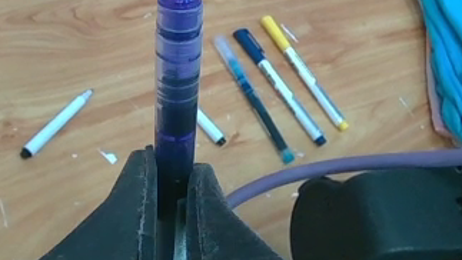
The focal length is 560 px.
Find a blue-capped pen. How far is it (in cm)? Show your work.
Position in the image: (246, 39)
Opposite edges: (238, 30), (323, 143)
Apparent span = √((323 - 238)² + (143 - 30)²) = 141 px
Actual span ≈ 13.9 cm
Distance = focal length · actual span / apparent span = 560 · 13.9 / 141 = 55.2 cm
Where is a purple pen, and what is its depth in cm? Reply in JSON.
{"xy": [179, 6], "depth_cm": 11.0}
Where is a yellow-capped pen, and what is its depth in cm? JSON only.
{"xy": [272, 27], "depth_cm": 57.8}
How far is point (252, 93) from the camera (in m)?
0.526
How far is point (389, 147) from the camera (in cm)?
55.6
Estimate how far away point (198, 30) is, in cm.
11.6
